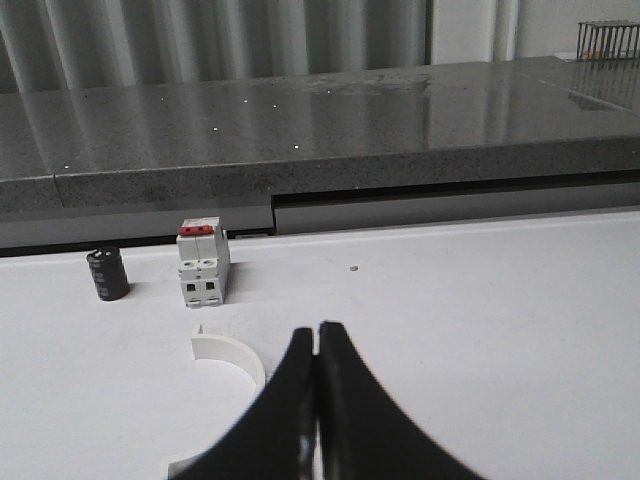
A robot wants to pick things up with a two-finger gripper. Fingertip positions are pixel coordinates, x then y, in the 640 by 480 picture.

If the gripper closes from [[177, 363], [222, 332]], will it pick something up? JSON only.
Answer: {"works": true}

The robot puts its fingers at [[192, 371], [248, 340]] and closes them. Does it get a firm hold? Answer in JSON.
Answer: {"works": true}

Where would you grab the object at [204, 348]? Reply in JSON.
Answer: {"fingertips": [[197, 375], [256, 339]]}

